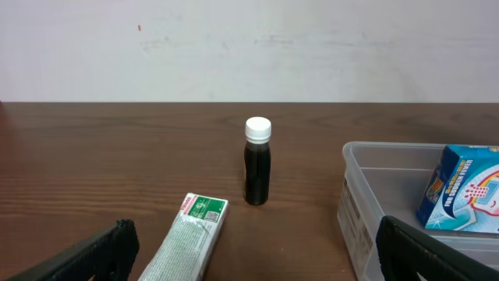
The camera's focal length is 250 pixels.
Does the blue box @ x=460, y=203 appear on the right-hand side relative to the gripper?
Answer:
Yes
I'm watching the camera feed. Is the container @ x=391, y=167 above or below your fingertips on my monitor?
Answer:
Above
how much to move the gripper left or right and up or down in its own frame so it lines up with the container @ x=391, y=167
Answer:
0.162 metres right, 0.083 metres down
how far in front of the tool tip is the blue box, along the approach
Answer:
Around 0.149 metres
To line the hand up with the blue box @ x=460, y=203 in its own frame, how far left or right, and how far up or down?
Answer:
0.232 metres right, 0.112 metres down
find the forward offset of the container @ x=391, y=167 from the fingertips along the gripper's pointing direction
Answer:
Around 0.178 metres
